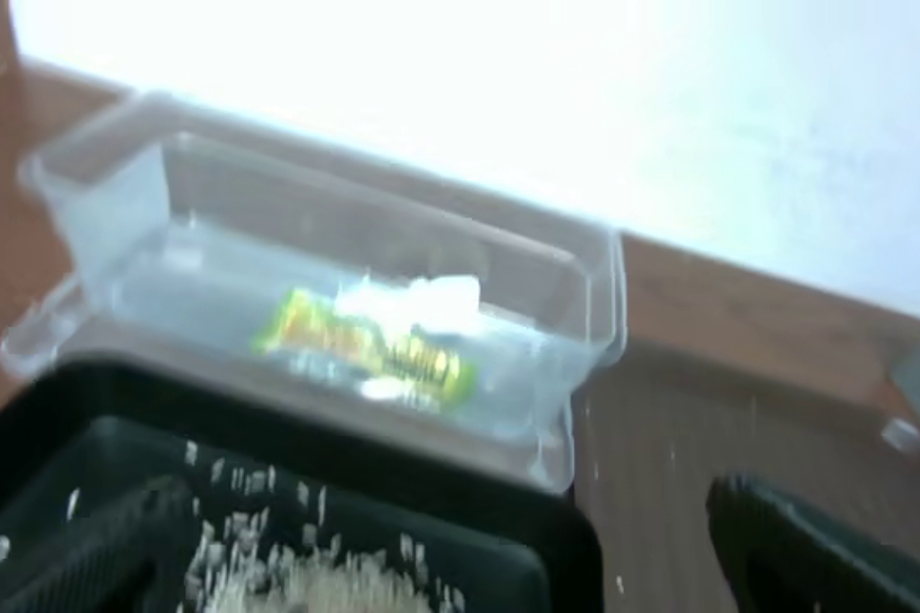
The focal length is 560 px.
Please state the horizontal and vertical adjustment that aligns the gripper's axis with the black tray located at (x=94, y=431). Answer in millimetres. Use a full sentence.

To line the gripper up with the black tray located at (x=94, y=431) in its own frame, it should move 180 millimetres left and 107 millimetres down.

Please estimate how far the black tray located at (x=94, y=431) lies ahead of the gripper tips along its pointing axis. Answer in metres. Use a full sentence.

The forward offset of the black tray located at (x=94, y=431) from the gripper's fingertips along the gripper's pointing direction is 0.152 metres.

